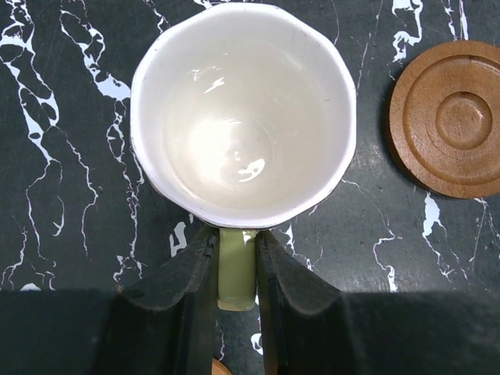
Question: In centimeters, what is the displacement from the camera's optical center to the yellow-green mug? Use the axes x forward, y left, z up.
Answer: (14.2, -0.1, 3.9)

